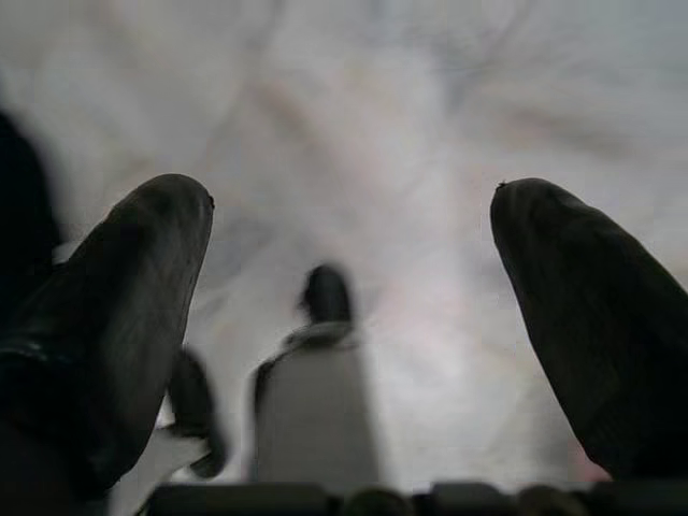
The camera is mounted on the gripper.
What's the depth to the point at (x=404, y=332)? Roughly 62 cm
Not the pixel distance, the real one: how far is the point at (x=404, y=332) from the point at (x=171, y=258)? Roughly 56 cm
How far is the point at (x=507, y=40) from me, looking through this camera? Roughly 59 cm
